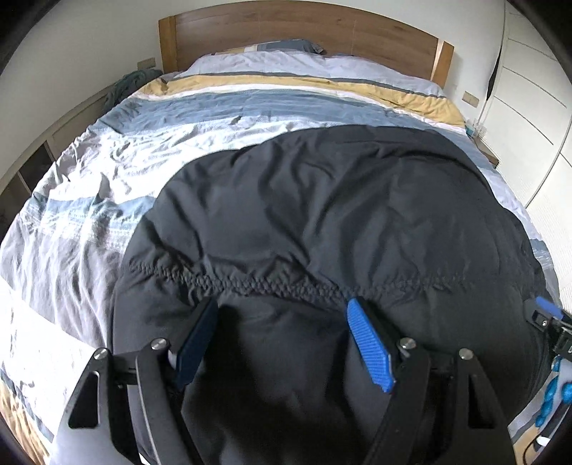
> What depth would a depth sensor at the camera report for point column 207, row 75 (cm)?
Approx. 78.9 cm.
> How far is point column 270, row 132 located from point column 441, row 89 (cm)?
Approx. 117.0 cm.
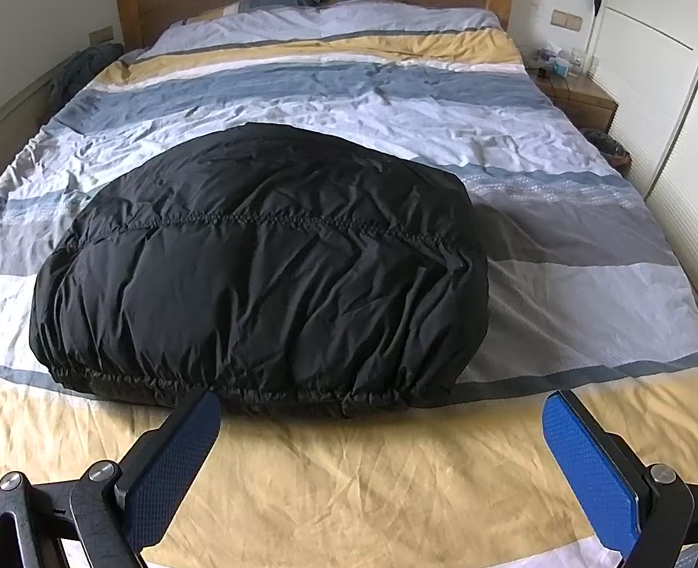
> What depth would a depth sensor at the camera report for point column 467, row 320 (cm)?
Approx. 33.4 cm.
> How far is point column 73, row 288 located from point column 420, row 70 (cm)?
Approx. 109.6 cm.
